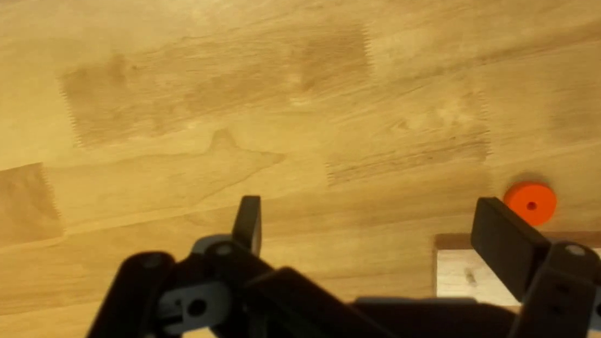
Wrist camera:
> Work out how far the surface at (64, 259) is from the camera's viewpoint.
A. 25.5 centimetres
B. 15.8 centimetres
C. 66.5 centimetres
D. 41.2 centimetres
D
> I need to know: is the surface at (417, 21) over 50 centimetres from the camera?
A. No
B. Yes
A
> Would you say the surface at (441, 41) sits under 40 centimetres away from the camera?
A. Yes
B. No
A
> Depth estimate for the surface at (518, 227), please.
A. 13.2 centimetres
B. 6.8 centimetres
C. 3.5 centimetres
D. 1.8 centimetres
A
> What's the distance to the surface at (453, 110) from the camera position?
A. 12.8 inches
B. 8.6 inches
A
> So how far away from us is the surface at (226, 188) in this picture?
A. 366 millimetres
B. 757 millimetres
A
